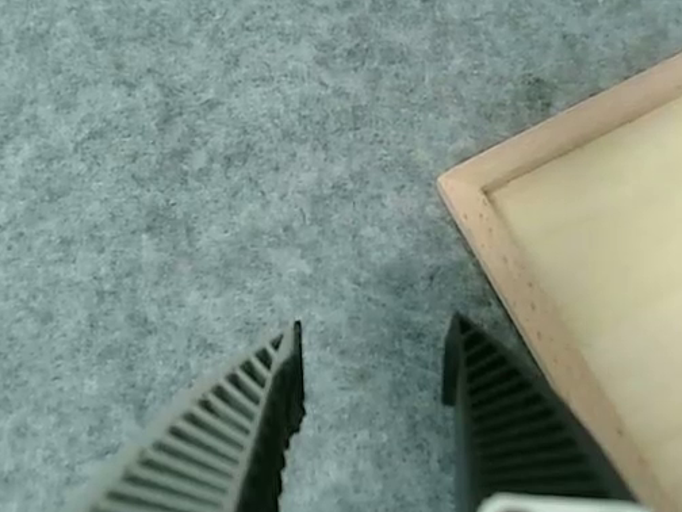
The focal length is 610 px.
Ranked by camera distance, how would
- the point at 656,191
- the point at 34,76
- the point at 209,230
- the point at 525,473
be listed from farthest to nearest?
1. the point at 34,76
2. the point at 209,230
3. the point at 656,191
4. the point at 525,473

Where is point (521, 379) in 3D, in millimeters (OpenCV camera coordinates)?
(31, 21, 103)

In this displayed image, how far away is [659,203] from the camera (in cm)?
17.3

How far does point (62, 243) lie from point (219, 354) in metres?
0.065

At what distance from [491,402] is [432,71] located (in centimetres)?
13.0

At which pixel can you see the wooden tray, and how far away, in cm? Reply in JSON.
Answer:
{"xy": [502, 281], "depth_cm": 17.1}

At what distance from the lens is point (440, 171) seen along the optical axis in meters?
0.188

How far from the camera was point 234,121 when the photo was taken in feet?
0.668

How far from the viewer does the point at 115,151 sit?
0.207m

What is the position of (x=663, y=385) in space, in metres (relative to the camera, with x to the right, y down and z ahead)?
(0.086, 0.035, 0.161)

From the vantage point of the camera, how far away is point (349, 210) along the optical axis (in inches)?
7.43

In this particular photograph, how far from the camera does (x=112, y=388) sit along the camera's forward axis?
0.611 feet

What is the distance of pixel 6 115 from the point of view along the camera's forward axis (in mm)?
219

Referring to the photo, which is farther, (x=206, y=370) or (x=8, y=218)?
(x=8, y=218)

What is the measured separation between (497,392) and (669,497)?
89mm

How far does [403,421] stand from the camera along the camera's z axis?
0.559 feet

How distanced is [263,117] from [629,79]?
0.114m

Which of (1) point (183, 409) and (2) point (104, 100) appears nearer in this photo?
(1) point (183, 409)
